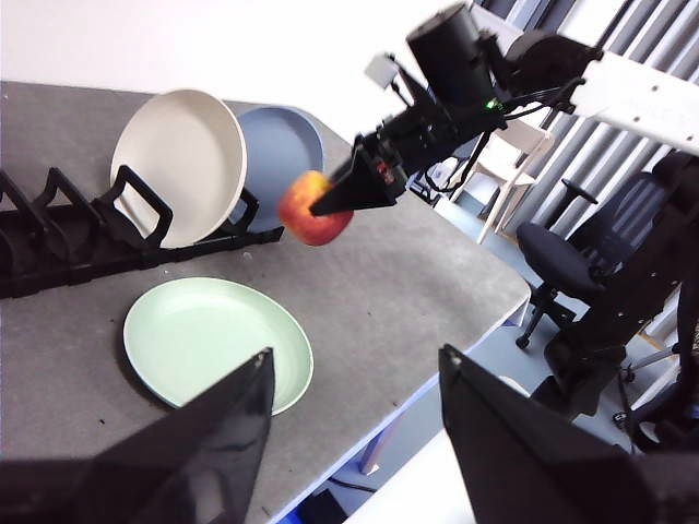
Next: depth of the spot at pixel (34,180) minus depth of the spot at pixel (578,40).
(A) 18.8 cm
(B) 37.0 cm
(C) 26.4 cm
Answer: (A)
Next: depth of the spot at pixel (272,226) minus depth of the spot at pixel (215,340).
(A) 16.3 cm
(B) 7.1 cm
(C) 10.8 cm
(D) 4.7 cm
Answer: (A)
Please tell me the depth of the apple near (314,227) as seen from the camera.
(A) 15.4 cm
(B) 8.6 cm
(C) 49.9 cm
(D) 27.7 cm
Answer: (C)
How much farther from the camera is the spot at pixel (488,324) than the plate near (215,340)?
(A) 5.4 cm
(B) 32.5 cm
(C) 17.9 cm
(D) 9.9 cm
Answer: (B)
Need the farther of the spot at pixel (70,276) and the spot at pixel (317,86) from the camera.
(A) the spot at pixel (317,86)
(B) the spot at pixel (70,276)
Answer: (A)
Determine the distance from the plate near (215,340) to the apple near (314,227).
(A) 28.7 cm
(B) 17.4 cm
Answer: (B)
